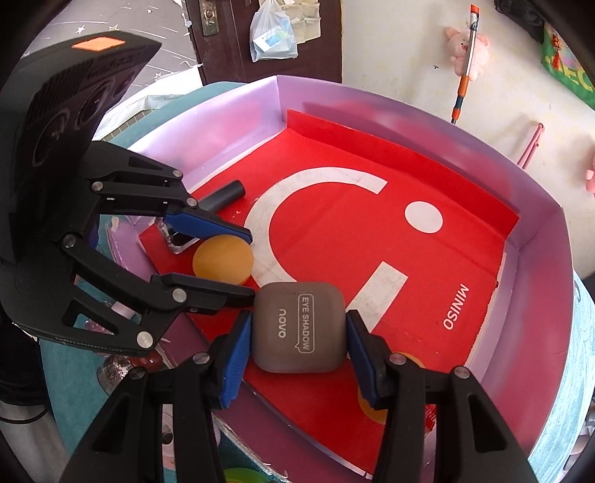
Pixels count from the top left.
Q1. Give the depth of the point at [242, 122] relative to the camera. Answer in a sentence.
A1. It's about 215 mm away.

Q2. Give the depth of the grey eye shadow case located at [301, 331] relative to the camera. Answer in a sentence.
A2. It's about 105 mm away.

Q3. Give the depth of the ball located at [223, 259] relative to the camera. Answer in a sentence.
A3. It's about 128 mm away.

Q4. Give the depth of the point at [220, 407] relative to the camera. Answer in a sentence.
A4. It's about 63 mm away.

Q5. Give the depth of the point at [158, 99] relative to the camera. Answer in a sentence.
A5. It's about 467 mm away.

